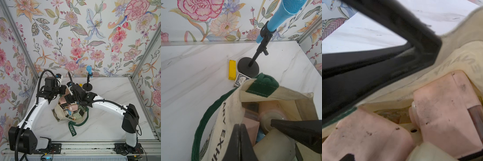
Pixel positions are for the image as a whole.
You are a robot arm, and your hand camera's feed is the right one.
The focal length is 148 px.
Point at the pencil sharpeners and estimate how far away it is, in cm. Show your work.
Location: (446, 114)
Opposite edges: (421, 134), (481, 105)
Span in pixels = √((481 - 421)² + (134 - 105)²) = 67 px
Real span ≈ 6.0 cm
Depth = focal length · real span / span in pixels = 148 · 6.0 / 67 = 13.3 cm
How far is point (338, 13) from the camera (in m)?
0.465
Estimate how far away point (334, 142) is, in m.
0.118
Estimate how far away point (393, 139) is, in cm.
11.4
